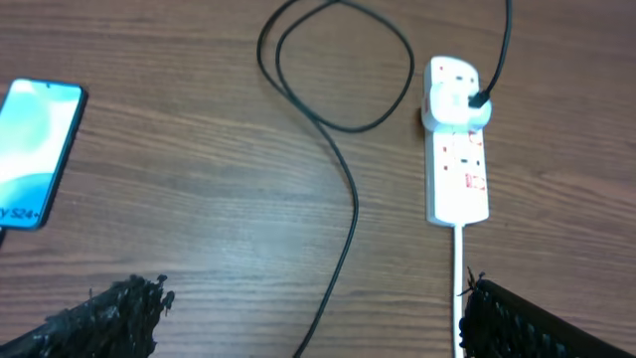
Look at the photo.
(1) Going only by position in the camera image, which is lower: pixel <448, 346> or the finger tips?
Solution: pixel <448, 346>
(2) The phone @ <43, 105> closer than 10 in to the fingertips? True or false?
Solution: false
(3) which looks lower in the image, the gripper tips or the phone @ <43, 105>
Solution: the gripper tips
